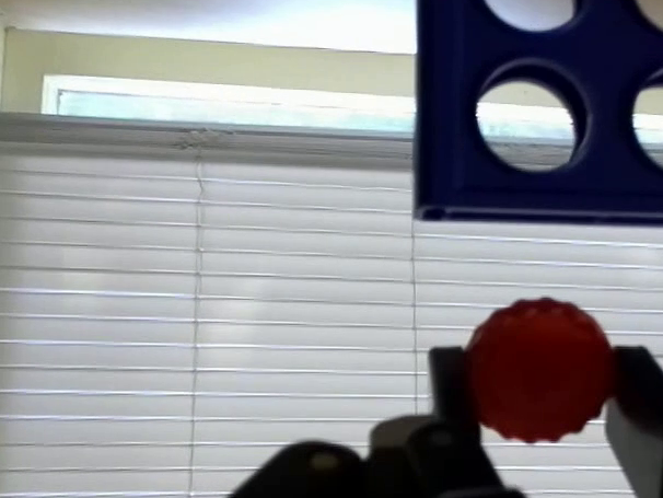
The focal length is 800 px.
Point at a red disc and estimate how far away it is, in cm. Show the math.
Pixel: (537, 350)
Edge pixels: (534, 300), (546, 439)
Size in pixels = √((546 - 534)² + (439 - 300)²) = 140 px
Real size ≈ 2.9 cm
Distance = focal length · real size / size in pixels = 800 · 2.9 / 140 = 16.6 cm
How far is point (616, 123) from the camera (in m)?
0.18
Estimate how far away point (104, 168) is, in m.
0.70
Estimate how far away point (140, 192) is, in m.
0.70
